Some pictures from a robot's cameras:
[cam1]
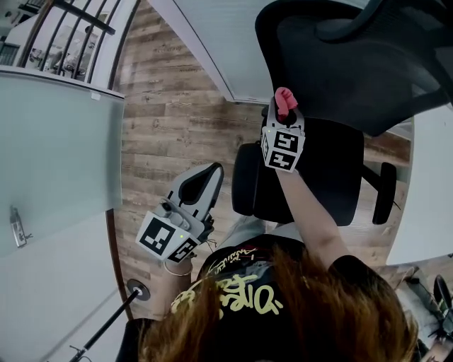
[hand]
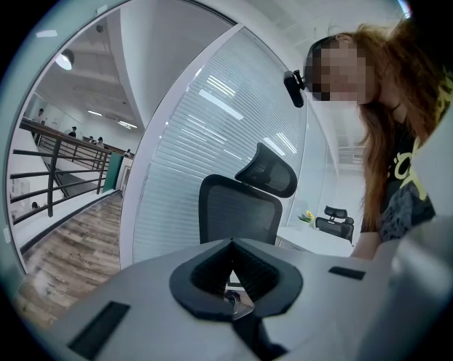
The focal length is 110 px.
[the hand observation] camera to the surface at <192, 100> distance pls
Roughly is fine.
404 mm.

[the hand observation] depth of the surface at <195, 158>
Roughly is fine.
447 mm.

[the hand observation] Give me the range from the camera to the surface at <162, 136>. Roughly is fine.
362 mm.

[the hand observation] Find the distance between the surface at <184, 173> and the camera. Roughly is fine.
429 mm.

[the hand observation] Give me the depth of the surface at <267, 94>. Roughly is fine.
644 mm.

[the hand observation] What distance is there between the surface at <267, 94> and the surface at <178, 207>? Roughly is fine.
906 mm.

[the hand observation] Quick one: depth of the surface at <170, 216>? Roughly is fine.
408 mm.

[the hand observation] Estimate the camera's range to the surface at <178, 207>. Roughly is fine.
427 mm.

